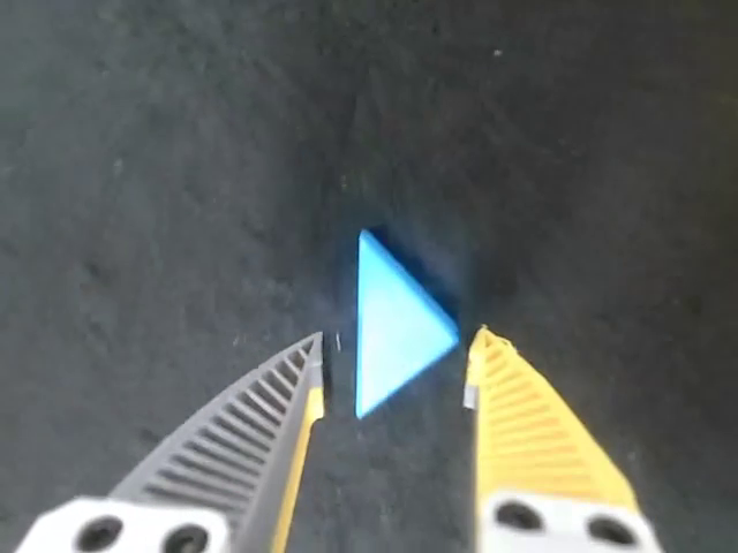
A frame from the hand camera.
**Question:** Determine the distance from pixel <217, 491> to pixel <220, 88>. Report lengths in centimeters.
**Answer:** 8.6

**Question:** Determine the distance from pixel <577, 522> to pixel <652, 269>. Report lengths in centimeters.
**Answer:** 7.7

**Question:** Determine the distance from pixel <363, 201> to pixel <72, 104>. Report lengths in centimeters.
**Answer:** 7.2

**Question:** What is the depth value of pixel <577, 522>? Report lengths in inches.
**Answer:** 2.8

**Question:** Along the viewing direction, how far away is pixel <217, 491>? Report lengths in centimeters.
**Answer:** 8.1

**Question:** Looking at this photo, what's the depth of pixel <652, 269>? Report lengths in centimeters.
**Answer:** 12.7

